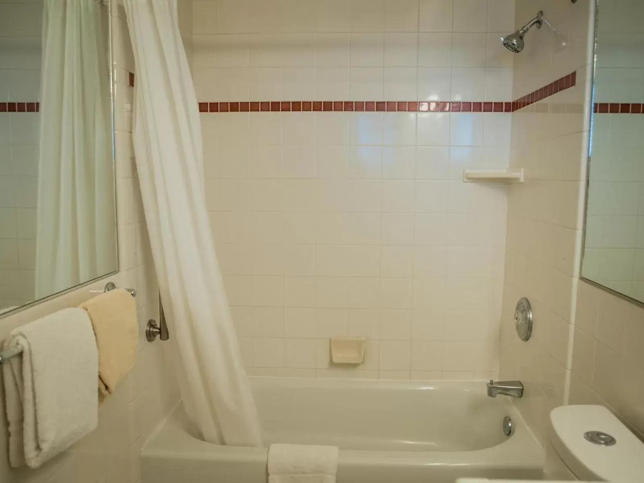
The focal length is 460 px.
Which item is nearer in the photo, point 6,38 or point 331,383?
point 6,38

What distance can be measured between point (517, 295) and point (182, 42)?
179 cm

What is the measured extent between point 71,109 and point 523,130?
1761 millimetres

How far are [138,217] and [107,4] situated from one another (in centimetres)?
74

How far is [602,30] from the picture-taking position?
4.69ft

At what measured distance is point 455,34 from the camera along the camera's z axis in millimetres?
2146

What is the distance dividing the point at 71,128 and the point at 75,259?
41 centimetres

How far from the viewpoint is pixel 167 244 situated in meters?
1.65

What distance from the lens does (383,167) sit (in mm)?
2229

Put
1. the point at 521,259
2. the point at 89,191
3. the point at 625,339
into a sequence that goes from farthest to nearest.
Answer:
the point at 521,259
the point at 89,191
the point at 625,339

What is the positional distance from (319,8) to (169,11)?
0.80 m

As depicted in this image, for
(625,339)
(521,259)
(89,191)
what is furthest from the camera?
(521,259)

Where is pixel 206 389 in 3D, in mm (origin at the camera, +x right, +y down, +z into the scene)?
(-447, 572, 1798)

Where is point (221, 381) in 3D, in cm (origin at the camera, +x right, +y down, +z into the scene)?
(-38, 53, 174)

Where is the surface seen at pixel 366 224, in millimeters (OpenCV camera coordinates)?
(219, -82, 2264)

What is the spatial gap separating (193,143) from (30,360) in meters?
0.92

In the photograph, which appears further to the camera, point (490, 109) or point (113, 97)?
point (490, 109)

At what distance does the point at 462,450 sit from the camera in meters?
2.21

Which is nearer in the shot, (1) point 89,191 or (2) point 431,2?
(1) point 89,191

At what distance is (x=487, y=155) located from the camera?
220 cm

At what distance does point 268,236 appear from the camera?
2.31 metres

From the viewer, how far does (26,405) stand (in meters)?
1.07

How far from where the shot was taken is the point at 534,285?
189cm
